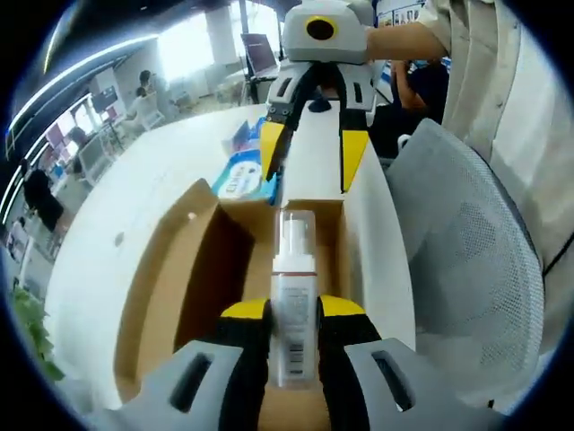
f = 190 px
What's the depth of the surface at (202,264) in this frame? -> 185 mm
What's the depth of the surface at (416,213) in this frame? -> 281 mm
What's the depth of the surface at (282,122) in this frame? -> 143 mm
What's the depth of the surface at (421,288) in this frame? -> 243 mm
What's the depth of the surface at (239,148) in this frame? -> 406 mm
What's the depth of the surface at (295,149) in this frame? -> 445 mm
